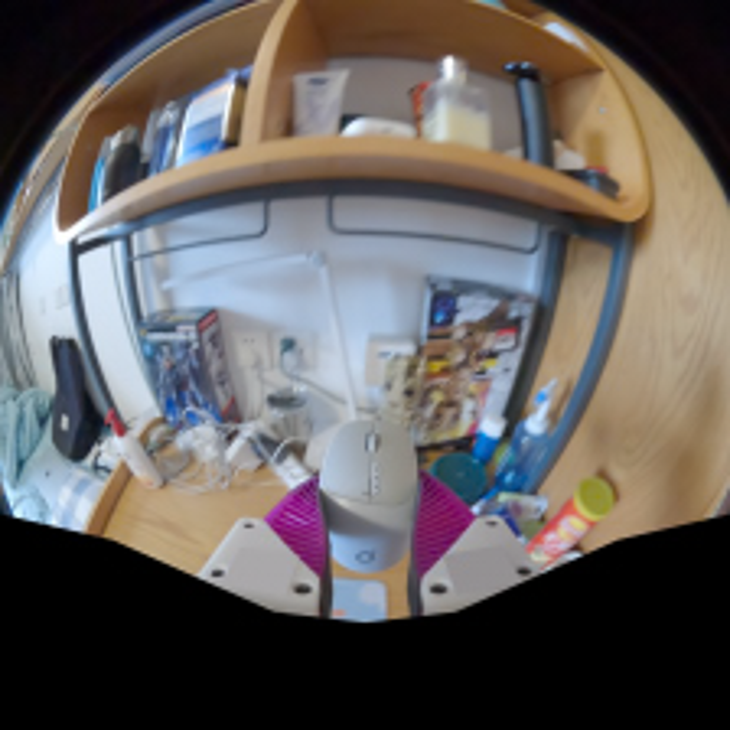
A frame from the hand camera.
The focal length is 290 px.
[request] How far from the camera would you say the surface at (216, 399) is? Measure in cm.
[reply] Approx. 55.3 centimeters.
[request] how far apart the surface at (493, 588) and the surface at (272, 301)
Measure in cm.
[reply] Approx. 54.5 centimeters.
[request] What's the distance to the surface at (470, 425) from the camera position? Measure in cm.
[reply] Approx. 55.6 centimeters.
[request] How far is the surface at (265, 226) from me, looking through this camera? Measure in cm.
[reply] Approx. 33.2 centimeters.
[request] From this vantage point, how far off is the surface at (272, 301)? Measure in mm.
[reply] Approx. 519 millimeters.
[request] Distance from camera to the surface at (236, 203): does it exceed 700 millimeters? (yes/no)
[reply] No.
